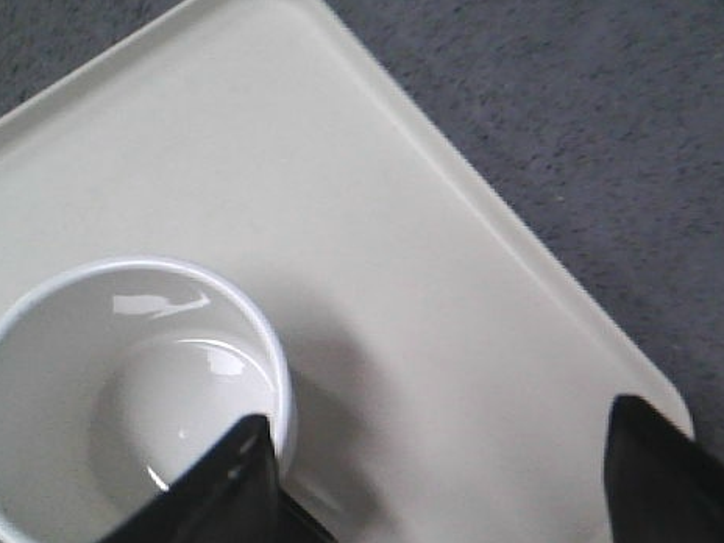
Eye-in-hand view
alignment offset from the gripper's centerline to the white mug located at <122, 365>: Left by 125 millimeters, down by 74 millimeters.
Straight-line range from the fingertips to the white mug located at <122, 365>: 219 millimeters.
